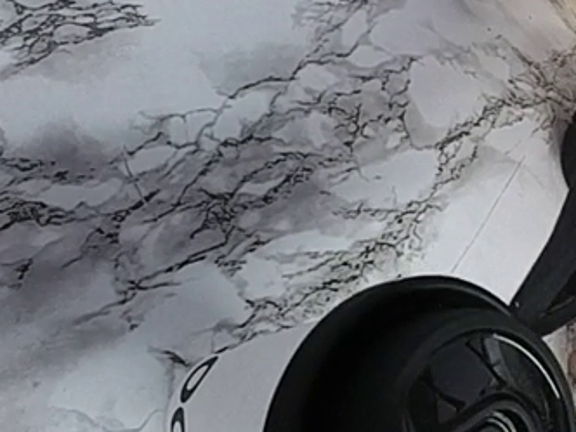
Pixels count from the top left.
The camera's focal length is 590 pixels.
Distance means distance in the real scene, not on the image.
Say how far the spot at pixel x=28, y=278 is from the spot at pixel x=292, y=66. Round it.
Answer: Close to 0.15 metres.
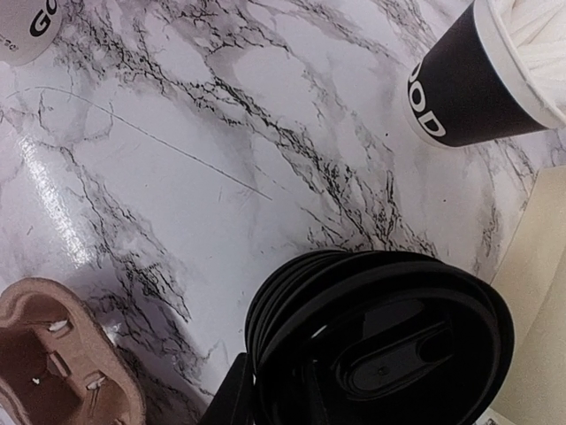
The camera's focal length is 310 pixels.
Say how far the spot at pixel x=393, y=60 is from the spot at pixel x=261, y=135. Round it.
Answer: Close to 0.12 metres.
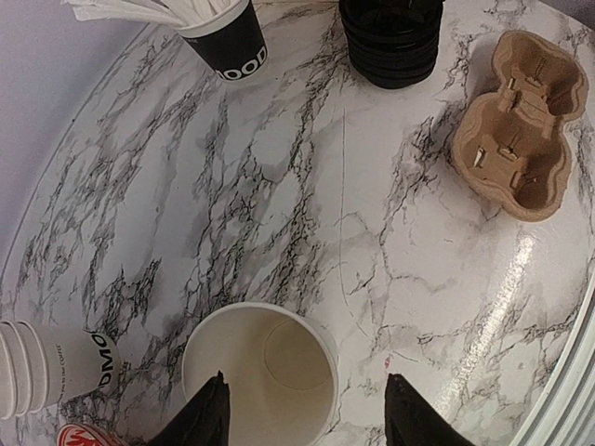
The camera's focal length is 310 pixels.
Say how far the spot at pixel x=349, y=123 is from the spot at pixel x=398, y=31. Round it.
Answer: Close to 0.10 metres.
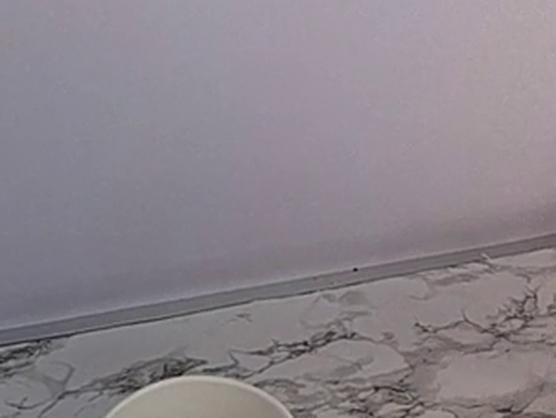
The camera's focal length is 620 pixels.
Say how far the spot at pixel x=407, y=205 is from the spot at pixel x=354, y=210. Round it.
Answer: Close to 0.06 metres.
